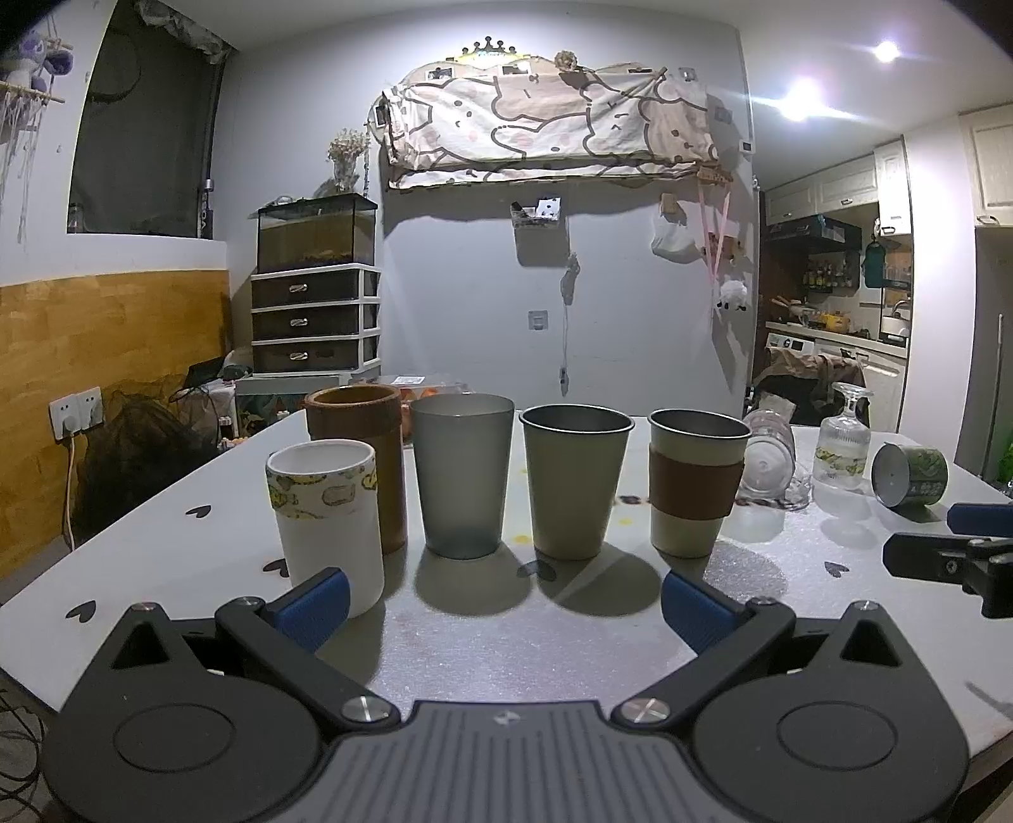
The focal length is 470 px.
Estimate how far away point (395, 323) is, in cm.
135.5
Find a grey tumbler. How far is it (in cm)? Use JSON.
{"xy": [459, 432], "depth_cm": 31.4}
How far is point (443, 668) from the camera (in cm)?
24.3
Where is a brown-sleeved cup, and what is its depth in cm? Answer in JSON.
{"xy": [698, 449], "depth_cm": 31.5}
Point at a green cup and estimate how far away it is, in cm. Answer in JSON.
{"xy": [909, 475], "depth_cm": 38.6}
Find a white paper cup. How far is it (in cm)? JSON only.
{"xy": [321, 484], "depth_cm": 23.3}
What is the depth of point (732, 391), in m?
1.34
